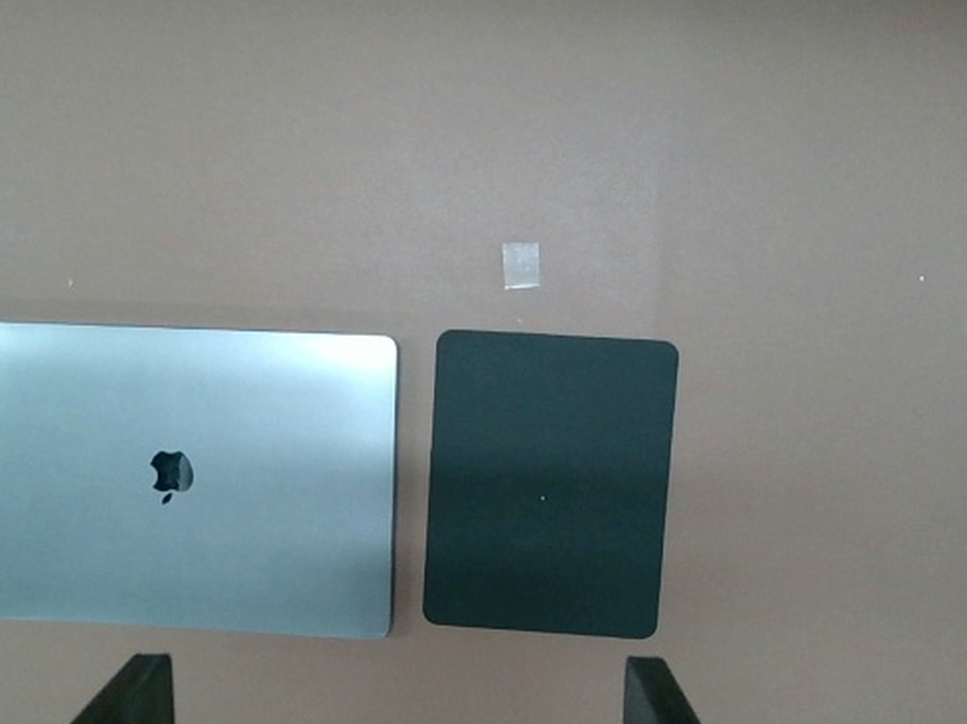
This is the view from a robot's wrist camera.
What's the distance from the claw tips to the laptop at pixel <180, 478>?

40.5 cm from the fingertips.

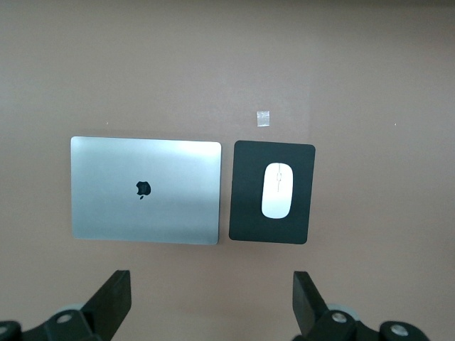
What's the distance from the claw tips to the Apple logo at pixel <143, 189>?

42.6 cm from the fingertips.

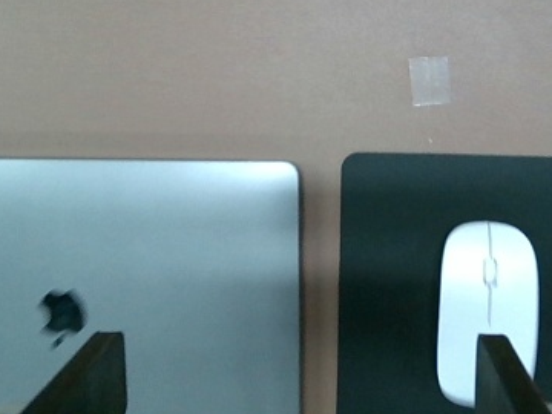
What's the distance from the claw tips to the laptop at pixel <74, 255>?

27.1 cm from the fingertips.

